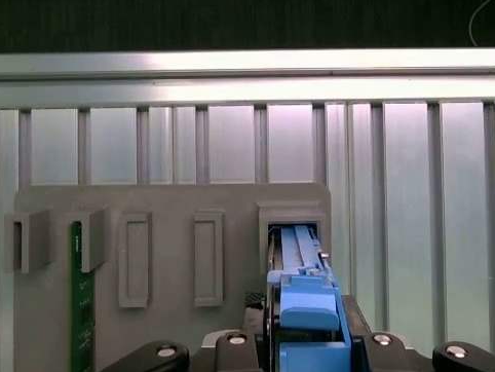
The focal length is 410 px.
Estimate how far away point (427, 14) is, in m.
1.102
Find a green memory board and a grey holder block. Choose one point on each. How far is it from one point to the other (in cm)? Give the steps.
Green memory board: at (82, 282), depth: about 24.7 cm
Grey holder block: at (207, 221), depth: about 25.6 cm
Offset across the image: about 8.4 cm
Depth offset = 25.6 - 24.7 = 0.9 cm
Total distance = sqrt(offset across the image^2 + depth offset^2) = sqrt(8.4^2 + 0.9^2) = 8.4 cm
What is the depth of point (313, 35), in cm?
108.2
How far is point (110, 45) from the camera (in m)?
1.057
